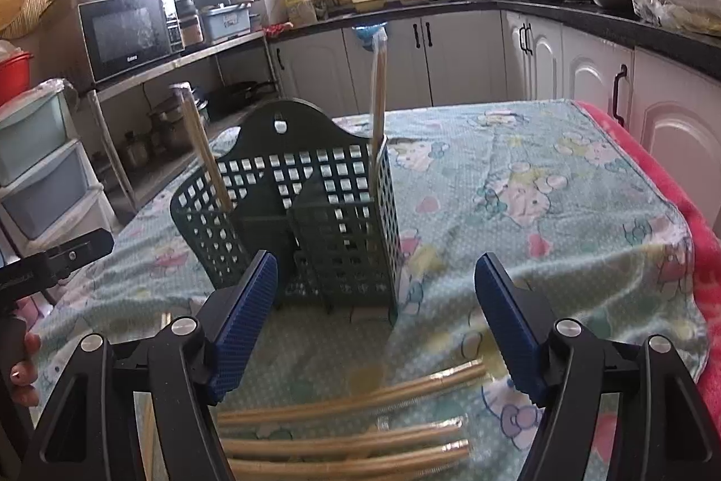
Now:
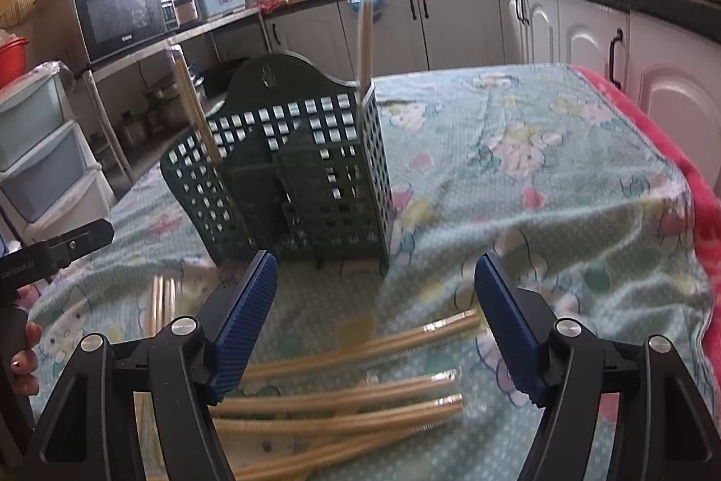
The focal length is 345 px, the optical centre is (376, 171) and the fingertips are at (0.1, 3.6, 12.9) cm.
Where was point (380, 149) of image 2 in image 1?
[391, 200]
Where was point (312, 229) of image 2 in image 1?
[323, 278]
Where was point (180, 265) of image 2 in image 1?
[187, 303]
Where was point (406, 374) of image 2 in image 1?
[415, 421]
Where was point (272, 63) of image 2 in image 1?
[283, 110]
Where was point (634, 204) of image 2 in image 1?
[637, 252]
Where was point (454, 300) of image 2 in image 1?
[461, 349]
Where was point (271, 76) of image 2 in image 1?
[282, 123]
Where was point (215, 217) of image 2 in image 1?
[224, 260]
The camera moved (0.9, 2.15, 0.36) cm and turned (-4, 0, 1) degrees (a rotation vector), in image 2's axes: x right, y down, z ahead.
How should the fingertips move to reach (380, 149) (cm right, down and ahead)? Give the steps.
Match in image 1: (391, 200)
Lens distortion: small
Without the rotation = (391, 200) rotated by (4, 0, -1) degrees = (391, 176)
Parallax in y = 176 − 149 = 27 px
Pixels from centre = 176 − 171 = 5 px
Depth = (focal length × move down − pixels from centre × move ahead) / parallax = (345 × 2.15 − 5 × 0.36) / 27 = (741.75 − 1.8) / 27 = 739.95 / 27 = 27.4 cm
Right of the camera = (x − centre x) × depth / focal length = (380 − 376) × 27.4 / 345 = 0.3 cm
Down from the camera = (y − centre y) × depth / focal length = (149 − 171) × 27.4 / 345 = -1.7 cm
Offset = (right, down, depth) − fingertips = (0.3, -1.7, 27.4) − (0.1, 3.6, 12.9) = (0.2, -5.3, 14.5) cm
Is that point where the fingertips would close? no
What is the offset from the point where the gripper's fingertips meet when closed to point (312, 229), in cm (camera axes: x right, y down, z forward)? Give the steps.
Match in image 1: (323, 278)
Lens distortion: too large to triangulate
Depth by eye ≈ 26.1 cm
Right of the camera = (x − centre x) × depth / focal length = (312 − 376) × 26.1 / 345 = -4.8 cm
Down from the camera = (y − centre y) × depth / focal length = (229 − 171) × 26.1 / 345 = 4.4 cm
Offset = (right, down, depth) − fingertips = (-4.8, 4.4, 26.1) − (0.1, 3.6, 12.9) = (-4.9, 0.8, 13.2) cm
Is that point where the fingertips would close? no
